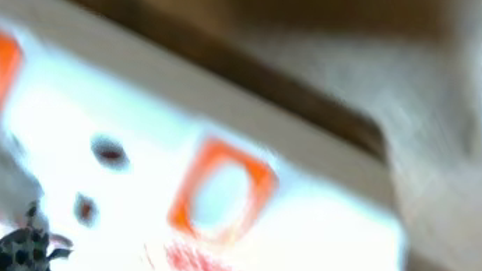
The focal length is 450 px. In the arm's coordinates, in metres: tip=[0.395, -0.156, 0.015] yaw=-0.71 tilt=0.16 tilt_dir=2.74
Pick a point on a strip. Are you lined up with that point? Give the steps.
Strip: at (228, 231)
Going straight down, the gripper lands at: (252, 255)
Error right in the image ≈ -0.004 m
Error up in the image ≈ 0.007 m
Image right, in the arm's axes = (cos(yaw), sin(yaw)) = (cos(-0.71), sin(-0.71)) = (0.758, -0.652)
Image up, in the arm's axes = (-sin(yaw), cos(yaw)) = (0.652, 0.758)
Move = error right × image right + error up × image up = -0.004 × (0.758, -0.652) + 0.007 × (0.652, 0.758) = (0.002, 0.008) m
Goal = tip + move = (0.395, -0.156) + (0.002, 0.008) = (0.397, -0.148) m
Distance to move = √(0.002² + 0.008²) = 0.008 m
Lined up (within 0.02 m)? 0.008 < 0.02, so yes
